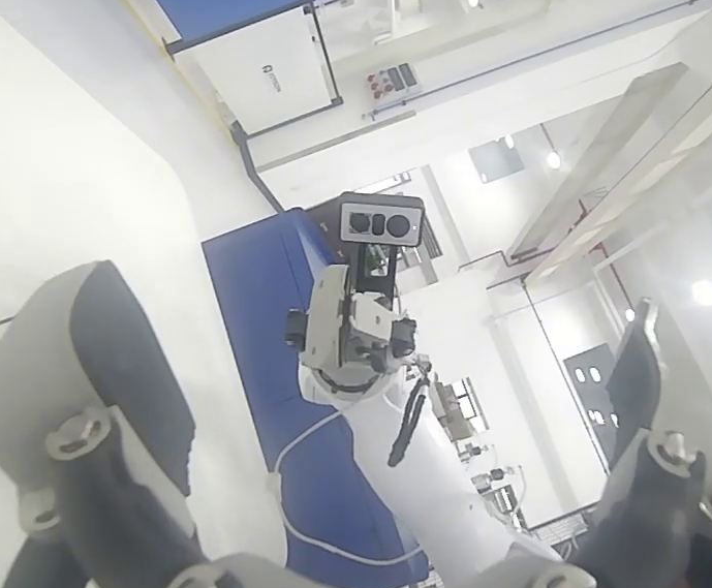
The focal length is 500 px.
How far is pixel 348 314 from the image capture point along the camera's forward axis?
276 millimetres

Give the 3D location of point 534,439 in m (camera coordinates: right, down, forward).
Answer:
(2.661, 2.172, 7.231)

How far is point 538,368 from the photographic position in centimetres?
737.6

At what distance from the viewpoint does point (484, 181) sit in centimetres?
743.0

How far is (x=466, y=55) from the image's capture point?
4663 millimetres

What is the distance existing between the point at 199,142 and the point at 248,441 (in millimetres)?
3365

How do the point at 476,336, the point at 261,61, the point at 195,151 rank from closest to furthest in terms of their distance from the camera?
the point at 195,151, the point at 261,61, the point at 476,336

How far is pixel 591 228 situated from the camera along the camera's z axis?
642.1 centimetres

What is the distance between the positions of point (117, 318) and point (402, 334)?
9.26 inches

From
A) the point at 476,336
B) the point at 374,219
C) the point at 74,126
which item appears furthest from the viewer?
the point at 476,336

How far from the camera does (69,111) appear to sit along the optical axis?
522mm

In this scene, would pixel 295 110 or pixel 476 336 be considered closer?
pixel 295 110

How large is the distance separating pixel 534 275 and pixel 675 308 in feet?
7.09

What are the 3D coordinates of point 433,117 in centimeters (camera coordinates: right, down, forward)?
(75.7, -172.8, 474.5)

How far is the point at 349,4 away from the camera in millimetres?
5608

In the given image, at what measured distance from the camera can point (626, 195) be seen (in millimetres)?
5724

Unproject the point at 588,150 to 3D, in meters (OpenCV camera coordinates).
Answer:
(2.890, -1.786, 5.885)

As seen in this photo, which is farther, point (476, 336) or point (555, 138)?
point (476, 336)

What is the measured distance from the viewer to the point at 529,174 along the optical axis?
23.910ft

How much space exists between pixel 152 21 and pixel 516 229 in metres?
5.79

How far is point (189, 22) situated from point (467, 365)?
5806 mm

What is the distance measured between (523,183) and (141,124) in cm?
606.4
